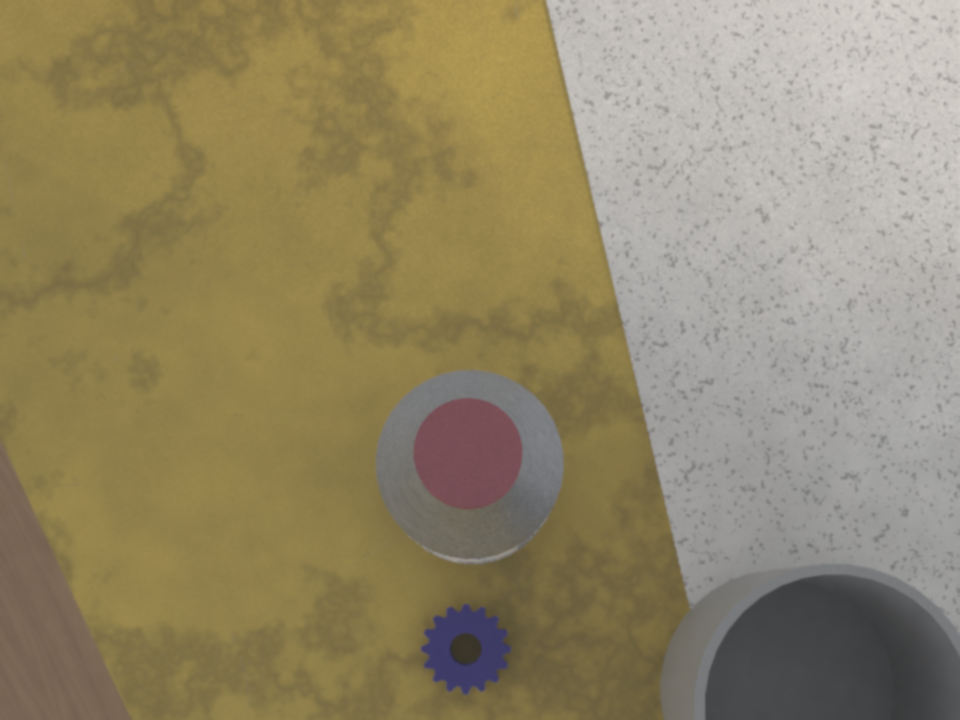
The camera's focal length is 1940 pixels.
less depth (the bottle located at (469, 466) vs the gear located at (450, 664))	the bottle
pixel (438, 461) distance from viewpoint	21.0 inches
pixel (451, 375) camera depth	22.7 inches
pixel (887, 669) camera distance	25.8 inches
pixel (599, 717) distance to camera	26.0 inches
